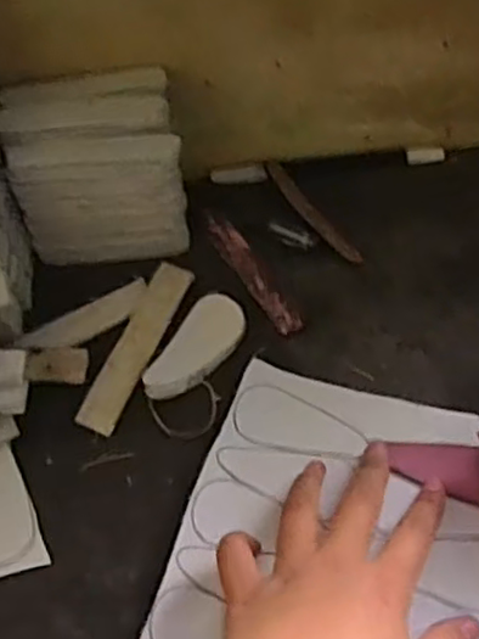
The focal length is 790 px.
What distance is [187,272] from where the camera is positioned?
0.461 metres

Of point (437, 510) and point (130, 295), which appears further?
point (130, 295)

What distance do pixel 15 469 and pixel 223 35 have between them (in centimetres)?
25.5

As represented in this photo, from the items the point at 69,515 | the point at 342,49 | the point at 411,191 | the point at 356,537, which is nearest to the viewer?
the point at 356,537

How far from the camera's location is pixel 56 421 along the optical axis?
420 millimetres

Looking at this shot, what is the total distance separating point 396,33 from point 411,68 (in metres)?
0.027

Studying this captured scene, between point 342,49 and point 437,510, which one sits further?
point 342,49

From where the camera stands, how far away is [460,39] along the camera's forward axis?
1.435ft

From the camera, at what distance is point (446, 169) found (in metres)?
0.495

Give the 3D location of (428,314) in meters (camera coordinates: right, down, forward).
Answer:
(0.107, -0.003, 0.442)

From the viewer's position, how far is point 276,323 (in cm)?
44.6

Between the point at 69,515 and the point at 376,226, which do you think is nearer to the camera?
the point at 69,515

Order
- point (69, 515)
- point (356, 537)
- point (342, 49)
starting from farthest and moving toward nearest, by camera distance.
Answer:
point (342, 49)
point (69, 515)
point (356, 537)

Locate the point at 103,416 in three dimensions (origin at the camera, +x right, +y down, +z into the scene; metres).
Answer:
(-0.072, 0.052, 0.422)

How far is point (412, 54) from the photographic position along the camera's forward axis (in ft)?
1.465

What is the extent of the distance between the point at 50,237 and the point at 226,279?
106mm

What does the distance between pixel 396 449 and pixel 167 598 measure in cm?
13.4

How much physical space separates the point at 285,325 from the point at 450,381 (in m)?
0.096

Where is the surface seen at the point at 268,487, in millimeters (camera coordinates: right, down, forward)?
(14, 83, 390)

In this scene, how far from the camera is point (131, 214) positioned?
451mm

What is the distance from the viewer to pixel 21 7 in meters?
0.403

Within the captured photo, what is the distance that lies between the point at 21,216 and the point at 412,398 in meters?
0.243

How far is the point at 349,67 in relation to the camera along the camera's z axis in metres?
0.454
